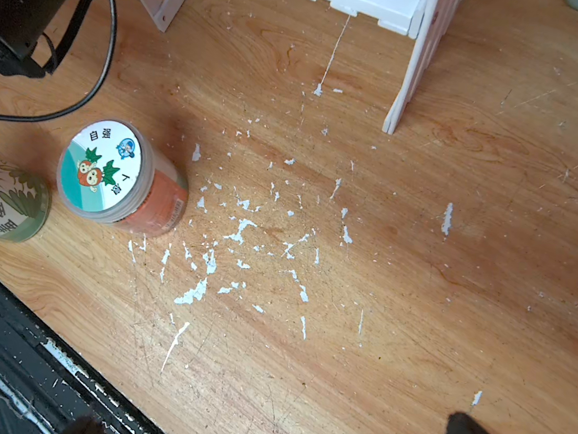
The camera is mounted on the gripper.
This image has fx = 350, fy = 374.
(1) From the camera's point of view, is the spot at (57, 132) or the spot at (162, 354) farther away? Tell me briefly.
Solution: The spot at (57, 132) is the farther one.
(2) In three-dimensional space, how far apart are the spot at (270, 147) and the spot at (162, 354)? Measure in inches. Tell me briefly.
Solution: It comes to 8.7 in.
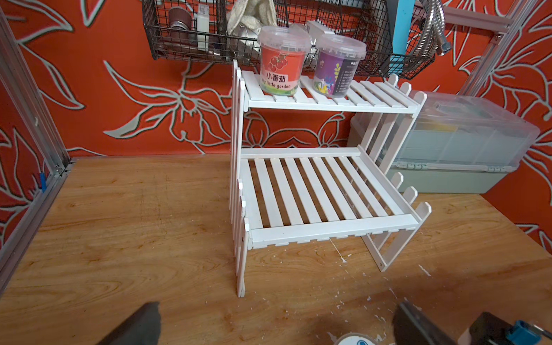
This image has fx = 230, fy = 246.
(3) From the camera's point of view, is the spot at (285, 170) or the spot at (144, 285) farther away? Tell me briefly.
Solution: The spot at (285, 170) is the farther one.
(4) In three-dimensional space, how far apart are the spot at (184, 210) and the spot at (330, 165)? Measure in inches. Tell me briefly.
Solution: It comes to 12.8 in.
